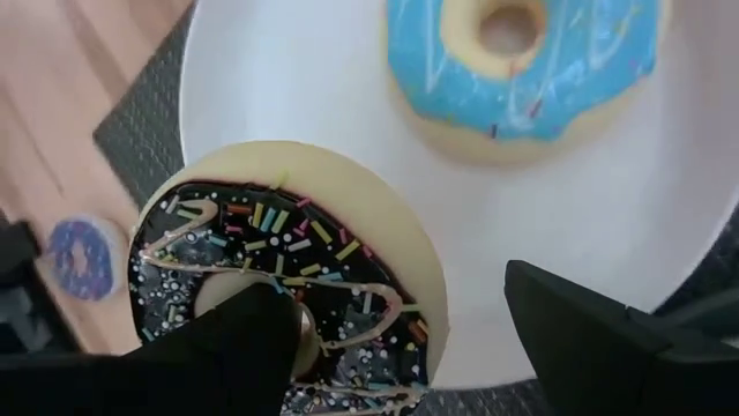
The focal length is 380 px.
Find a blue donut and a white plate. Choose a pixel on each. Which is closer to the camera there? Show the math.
Blue donut: pixel (596, 53), depth: about 10.1 cm
White plate: pixel (612, 214), depth: about 12.3 cm
Comparison: 10.1 < 12.3
Closer: blue donut
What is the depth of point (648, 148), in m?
0.117
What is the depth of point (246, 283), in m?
0.083
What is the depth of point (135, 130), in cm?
19.9
